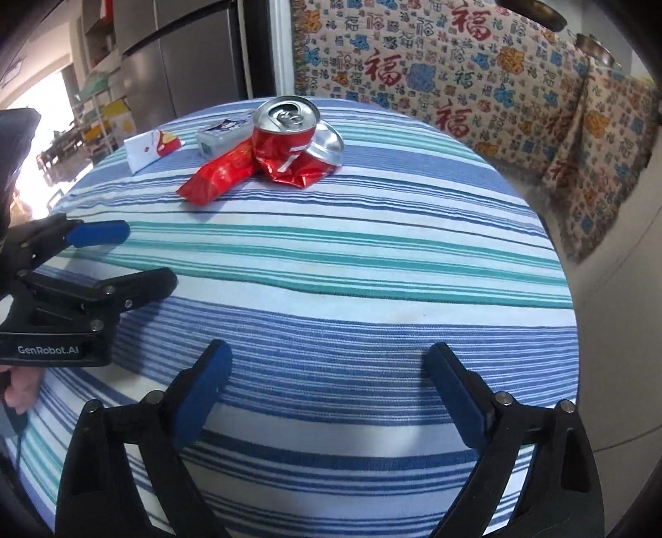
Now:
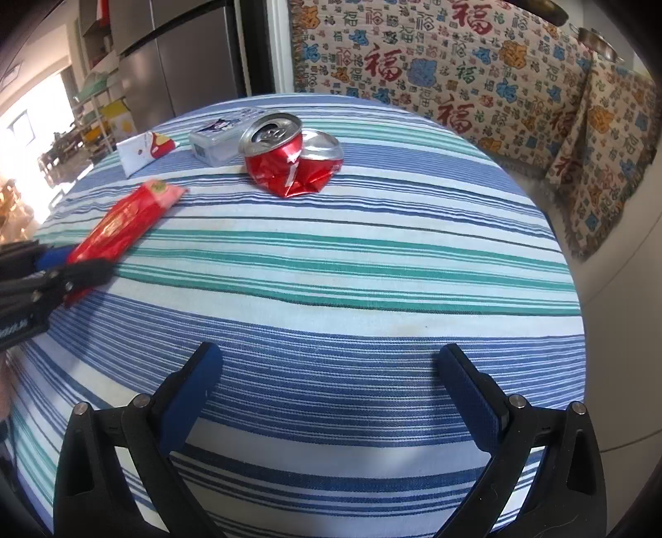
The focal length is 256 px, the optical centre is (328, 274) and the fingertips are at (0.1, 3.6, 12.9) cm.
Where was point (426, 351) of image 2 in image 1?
[425, 336]
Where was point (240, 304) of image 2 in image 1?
[249, 292]
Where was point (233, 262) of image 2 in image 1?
[243, 254]
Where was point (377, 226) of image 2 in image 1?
[378, 222]
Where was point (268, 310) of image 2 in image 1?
[276, 297]
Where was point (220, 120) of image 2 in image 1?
[226, 120]
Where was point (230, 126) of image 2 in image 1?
[237, 126]
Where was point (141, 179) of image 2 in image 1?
[147, 176]
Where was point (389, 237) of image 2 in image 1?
[390, 233]
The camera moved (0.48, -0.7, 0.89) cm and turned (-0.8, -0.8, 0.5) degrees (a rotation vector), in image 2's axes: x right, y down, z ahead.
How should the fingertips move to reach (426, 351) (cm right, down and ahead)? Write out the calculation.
Same point in image 1: (425, 336)
Lens distortion: too large to triangulate
Estimated depth ≈ 10.9 cm
Right of the camera ≈ 4.5 cm
Down from the camera ≈ 3.6 cm
From the fingertips = (right, down, depth) − fingertips = (4.5, 3.6, 10.9) − (0.1, 3.6, 12.9) = (4.4, 0.0, -2.0) cm
Between the fingers? maybe
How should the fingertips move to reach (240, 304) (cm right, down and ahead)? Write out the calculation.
Same point in image 1: (249, 292)
Lens distortion: small
With the camera's turn undone = (249, 292) rotated by (0.8, 0.8, -0.5) degrees = (253, 289)
Shift in y = 289 − 304 = -15 px
Pixels from centre = 289 − 274 = 15 px
Depth = (focal length × move down − pixels from centre × move ahead) ÷ shift = (256 × (-0.7) − 15 × 0.89) ÷ (-15) = (-179.2 − 13.35) ÷ (-15) = -192.55 ÷ (-15) = 12.8 cm
Right of the camera ≈ -4.7 cm
Down from the camera ≈ 1.6 cm
From the fingertips = (right, down, depth) − fingertips = (-4.7, 1.6, 12.8) − (0.1, 3.6, 12.9) = (-4.8, -2.0, -0.1) cm
Between the fingers? no
